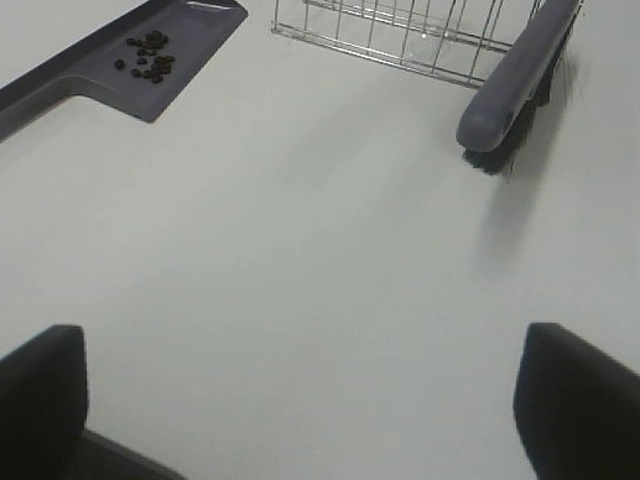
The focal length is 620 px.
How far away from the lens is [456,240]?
0.480 m

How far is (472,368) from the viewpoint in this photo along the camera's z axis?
0.407 m

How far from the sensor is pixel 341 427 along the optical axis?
374mm

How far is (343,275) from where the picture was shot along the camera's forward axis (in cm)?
44.9

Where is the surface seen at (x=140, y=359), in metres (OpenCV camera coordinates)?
(-0.113, 0.075, 0.391)

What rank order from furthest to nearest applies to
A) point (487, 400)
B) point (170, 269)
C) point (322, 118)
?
1. point (322, 118)
2. point (170, 269)
3. point (487, 400)

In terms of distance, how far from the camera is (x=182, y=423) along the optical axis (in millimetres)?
368

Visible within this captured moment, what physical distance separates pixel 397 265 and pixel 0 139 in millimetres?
347

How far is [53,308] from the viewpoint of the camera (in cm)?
41.1

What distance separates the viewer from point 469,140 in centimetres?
36.6

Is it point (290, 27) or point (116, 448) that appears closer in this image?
point (116, 448)

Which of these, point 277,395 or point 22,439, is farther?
point 277,395

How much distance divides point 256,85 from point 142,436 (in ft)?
1.164

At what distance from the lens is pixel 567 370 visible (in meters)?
0.104

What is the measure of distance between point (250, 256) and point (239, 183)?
3.10 inches

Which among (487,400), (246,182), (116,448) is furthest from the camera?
(246,182)

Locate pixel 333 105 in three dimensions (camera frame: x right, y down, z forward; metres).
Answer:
(0.013, -0.128, 0.584)

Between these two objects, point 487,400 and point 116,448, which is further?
point 487,400

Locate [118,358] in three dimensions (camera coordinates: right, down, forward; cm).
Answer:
(-12.6, 7.4, 39.1)

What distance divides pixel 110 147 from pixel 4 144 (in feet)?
0.286

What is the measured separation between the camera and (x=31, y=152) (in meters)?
0.506

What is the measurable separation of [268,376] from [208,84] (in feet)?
1.040

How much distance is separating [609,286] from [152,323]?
32.5cm
